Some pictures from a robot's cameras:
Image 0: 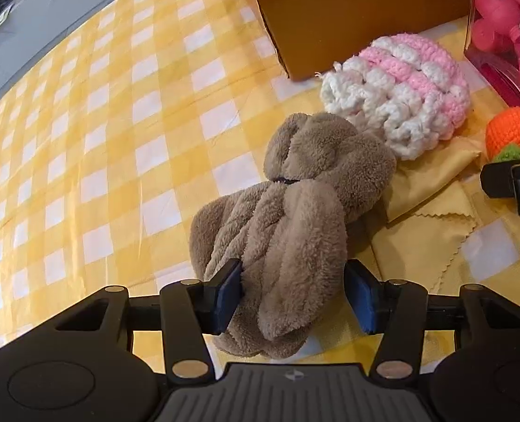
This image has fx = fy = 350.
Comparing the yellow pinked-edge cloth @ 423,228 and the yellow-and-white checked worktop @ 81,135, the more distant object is the yellow-and-white checked worktop.
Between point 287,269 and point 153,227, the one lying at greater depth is point 153,227.
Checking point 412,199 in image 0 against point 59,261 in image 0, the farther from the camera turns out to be point 59,261 in image 0.
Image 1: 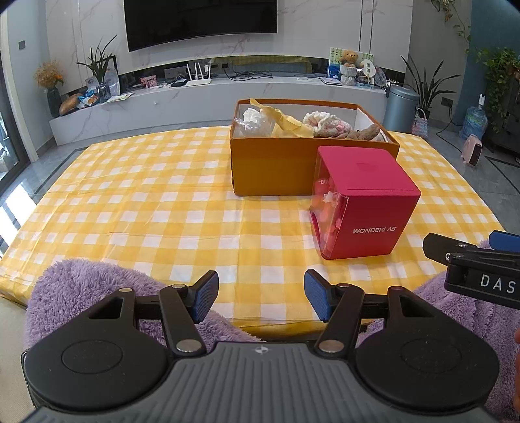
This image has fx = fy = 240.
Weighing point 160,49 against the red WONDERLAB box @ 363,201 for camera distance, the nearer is the red WONDERLAB box @ 363,201.
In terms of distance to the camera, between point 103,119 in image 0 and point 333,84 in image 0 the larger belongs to point 103,119 in image 0.
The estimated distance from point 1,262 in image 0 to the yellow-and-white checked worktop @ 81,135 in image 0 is 7.0in.
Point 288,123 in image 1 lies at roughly 16.4in from the camera.
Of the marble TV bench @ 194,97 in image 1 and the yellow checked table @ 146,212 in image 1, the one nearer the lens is the yellow checked table.
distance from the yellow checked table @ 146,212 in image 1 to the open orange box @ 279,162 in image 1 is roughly 9.7in
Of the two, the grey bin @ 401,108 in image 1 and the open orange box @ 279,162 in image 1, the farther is the grey bin.
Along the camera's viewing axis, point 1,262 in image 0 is 12.3in out.
